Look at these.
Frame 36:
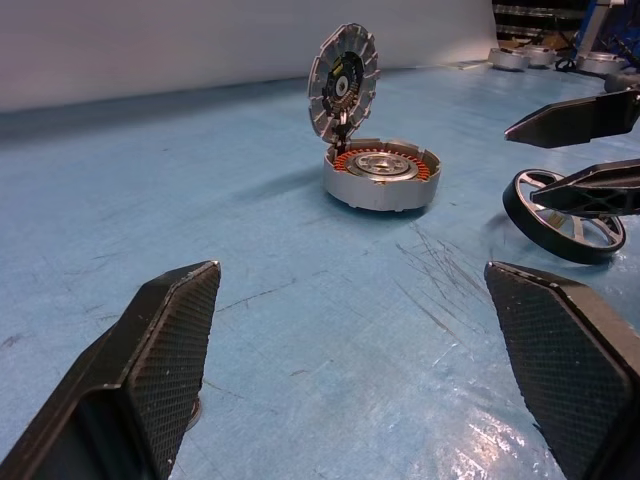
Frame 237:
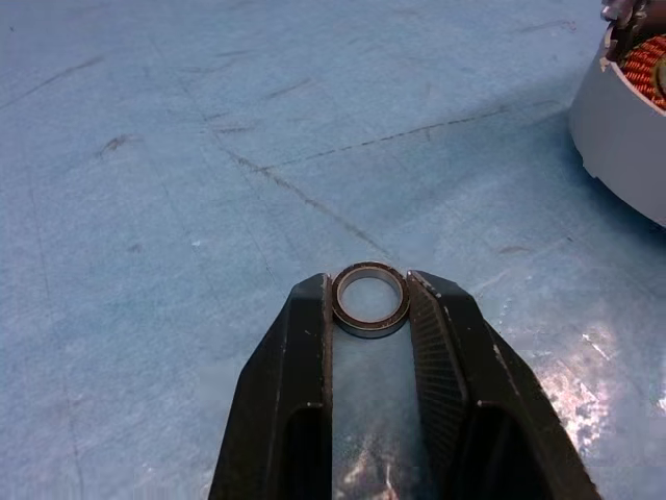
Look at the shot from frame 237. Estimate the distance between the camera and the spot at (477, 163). 13.2 centimetres
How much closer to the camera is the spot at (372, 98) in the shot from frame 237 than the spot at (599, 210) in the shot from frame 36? 4.6 centimetres
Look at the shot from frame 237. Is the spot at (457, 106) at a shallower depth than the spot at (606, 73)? no
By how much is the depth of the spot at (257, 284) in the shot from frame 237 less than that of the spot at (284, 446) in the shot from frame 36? 3.9 centimetres
